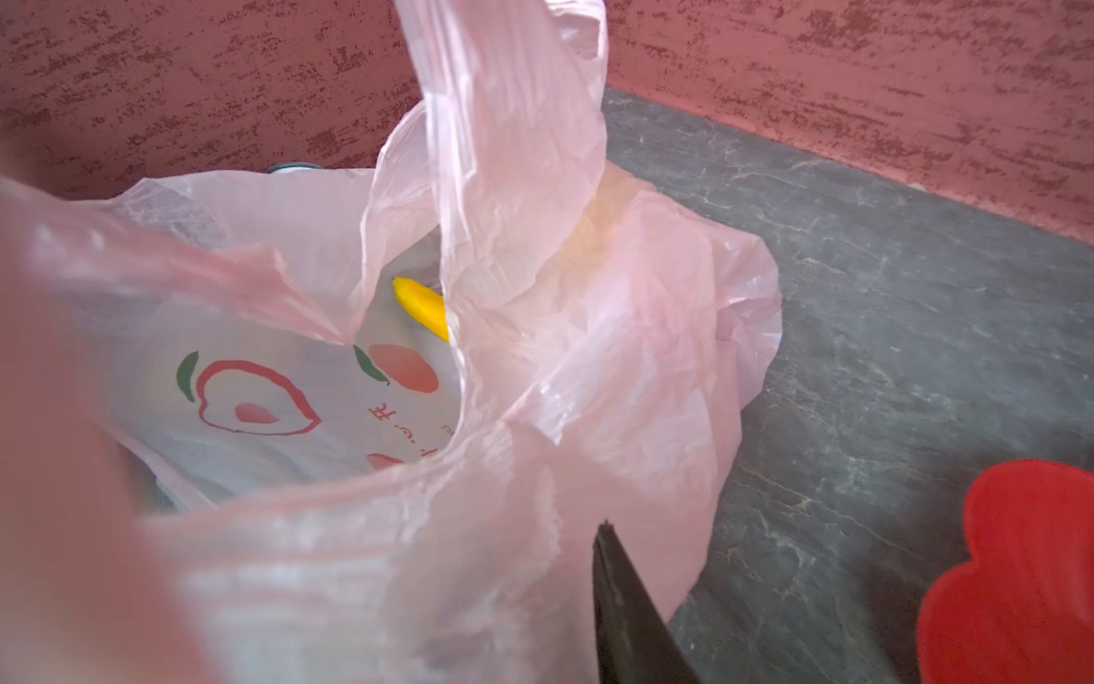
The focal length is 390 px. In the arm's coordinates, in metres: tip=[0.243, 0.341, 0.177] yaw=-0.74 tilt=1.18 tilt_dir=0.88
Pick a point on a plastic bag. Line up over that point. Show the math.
Plastic bag: at (446, 597)
Going straight down, the gripper lands at: (572, 626)
Offset right in the image ≈ -0.020 m
Offset up in the image ≈ -0.009 m (measured parallel to the ground, though from here the point appears above the landing spot)
Image right, in the arm's axes = (cos(yaw), sin(yaw)) = (cos(-0.74), sin(-0.74)) = (0.738, -0.674)
Image up, in the arm's axes = (-sin(yaw), cos(yaw)) = (0.674, 0.738)
Move = offset right × image right + offset up × image up = -0.020 × (0.738, -0.674) + (-0.009) × (0.674, 0.738) = (-0.021, 0.007) m
New position = tip + move = (0.243, 0.341) + (-0.021, 0.007) = (0.222, 0.348) m
Distance to move = √((-0.021)² + 0.007²) = 0.022 m
Lined up before moving (within 0.02 m)? 0.022 ≥ 0.02, so no
